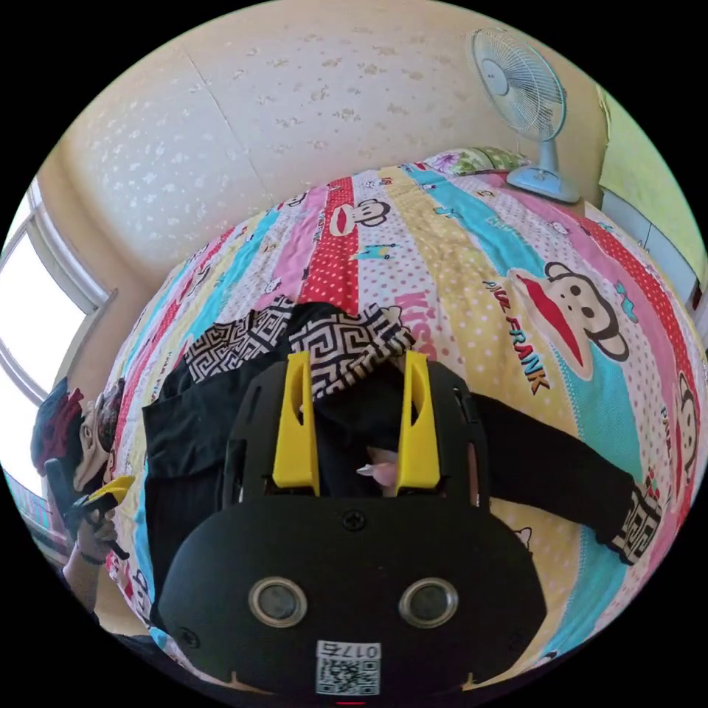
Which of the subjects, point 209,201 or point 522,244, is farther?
point 209,201

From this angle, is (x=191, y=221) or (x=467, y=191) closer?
(x=467, y=191)

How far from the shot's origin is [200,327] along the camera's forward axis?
370 millimetres

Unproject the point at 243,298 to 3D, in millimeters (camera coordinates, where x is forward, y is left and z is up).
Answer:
(376, 228, 127)

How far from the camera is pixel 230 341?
0.295 meters

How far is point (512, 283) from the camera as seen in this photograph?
0.206 m

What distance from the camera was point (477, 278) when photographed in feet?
0.736

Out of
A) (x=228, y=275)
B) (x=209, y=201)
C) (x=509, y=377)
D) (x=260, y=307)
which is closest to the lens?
(x=509, y=377)

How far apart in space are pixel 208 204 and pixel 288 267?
88.1cm

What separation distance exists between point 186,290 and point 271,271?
44.0 centimetres

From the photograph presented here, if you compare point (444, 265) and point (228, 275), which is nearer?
point (444, 265)

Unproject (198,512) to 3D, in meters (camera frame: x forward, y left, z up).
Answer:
(0.163, 0.185, -0.180)

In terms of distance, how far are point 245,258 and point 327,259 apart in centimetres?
32.7

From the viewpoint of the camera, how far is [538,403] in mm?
134

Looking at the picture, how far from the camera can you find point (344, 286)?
28.2cm

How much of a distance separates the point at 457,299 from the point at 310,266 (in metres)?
0.260

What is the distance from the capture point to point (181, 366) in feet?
0.944

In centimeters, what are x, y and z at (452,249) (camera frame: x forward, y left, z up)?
(26.9, -14.9, 16.9)

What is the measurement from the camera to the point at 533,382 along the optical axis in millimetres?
144

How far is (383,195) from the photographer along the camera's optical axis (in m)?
0.466

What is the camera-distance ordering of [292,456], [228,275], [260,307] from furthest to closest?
1. [228,275]
2. [260,307]
3. [292,456]

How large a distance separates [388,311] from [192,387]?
0.982 ft
